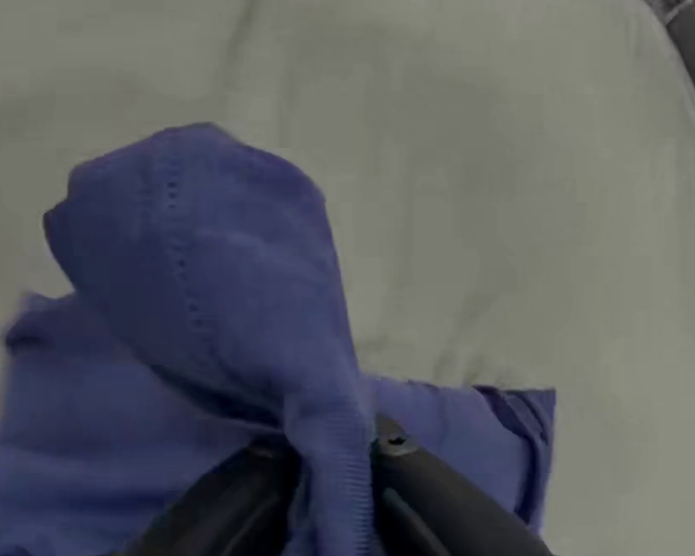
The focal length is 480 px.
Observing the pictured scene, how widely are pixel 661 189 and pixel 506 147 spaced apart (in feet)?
1.246

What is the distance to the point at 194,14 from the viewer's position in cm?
25.6

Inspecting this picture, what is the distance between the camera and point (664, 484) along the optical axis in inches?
16.06

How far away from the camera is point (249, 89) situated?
0.265m

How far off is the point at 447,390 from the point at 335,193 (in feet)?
0.434

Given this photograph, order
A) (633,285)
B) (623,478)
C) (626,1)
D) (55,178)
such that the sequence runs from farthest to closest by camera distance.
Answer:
(626,1), (633,285), (623,478), (55,178)

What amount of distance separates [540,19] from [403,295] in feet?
1.607

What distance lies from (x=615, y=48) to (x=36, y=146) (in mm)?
881

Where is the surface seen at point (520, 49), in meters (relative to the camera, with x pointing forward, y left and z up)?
(0.474, -0.197, 0.249)

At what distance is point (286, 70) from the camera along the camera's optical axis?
0.931 ft

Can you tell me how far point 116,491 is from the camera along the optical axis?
169 mm

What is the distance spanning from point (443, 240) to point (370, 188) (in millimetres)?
63

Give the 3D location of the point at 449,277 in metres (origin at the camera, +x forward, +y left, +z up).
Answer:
(0.310, -0.066, 0.000)

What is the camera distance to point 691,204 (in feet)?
2.205

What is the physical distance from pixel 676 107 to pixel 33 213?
111.4cm

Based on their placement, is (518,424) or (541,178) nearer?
(518,424)

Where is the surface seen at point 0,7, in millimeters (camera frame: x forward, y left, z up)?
(189, 192, 142)

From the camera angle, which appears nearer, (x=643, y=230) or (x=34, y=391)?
(x=34, y=391)

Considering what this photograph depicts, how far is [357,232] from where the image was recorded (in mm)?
279

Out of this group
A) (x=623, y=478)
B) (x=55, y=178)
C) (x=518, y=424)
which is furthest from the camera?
(x=623, y=478)

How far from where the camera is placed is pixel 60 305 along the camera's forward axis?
173mm

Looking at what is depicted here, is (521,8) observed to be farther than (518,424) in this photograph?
Yes

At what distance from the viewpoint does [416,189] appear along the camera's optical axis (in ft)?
1.035
